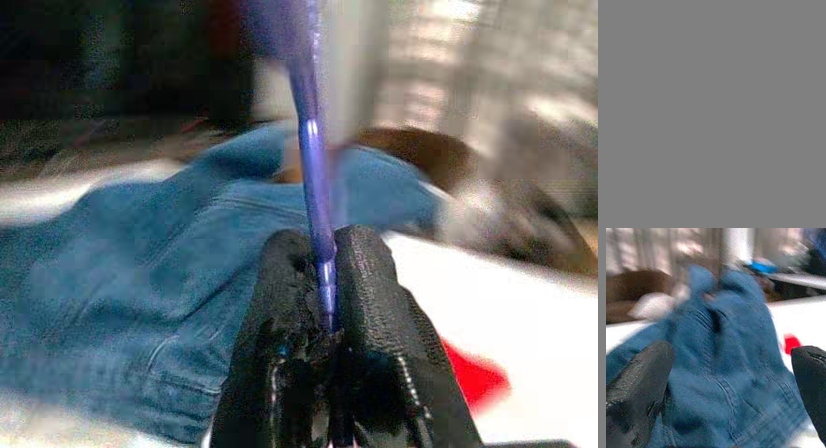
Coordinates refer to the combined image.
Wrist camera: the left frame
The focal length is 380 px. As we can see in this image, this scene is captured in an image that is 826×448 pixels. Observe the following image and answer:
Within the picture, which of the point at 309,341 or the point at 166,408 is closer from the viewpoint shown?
the point at 309,341

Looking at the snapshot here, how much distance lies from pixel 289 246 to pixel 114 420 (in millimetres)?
201

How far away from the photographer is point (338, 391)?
6.3cm

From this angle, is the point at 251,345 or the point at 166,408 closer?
the point at 251,345

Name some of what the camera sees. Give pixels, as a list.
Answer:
- thin purple hanger (308, 140)

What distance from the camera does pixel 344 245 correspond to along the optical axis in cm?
8.2

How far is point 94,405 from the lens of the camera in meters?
0.220

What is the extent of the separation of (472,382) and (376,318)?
0.323 meters

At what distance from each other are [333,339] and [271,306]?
0.041 ft

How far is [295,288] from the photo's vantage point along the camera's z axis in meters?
0.070

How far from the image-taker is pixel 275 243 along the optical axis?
0.085 m

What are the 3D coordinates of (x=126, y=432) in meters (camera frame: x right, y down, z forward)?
(-0.097, 0.119, 0.210)

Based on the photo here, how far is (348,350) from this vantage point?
0.061 metres

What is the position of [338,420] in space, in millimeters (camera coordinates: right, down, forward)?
(7, 34, 63)

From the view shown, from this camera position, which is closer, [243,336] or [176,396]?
[243,336]

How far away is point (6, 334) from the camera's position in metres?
0.243

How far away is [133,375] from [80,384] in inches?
1.19

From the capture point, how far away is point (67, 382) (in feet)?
0.747
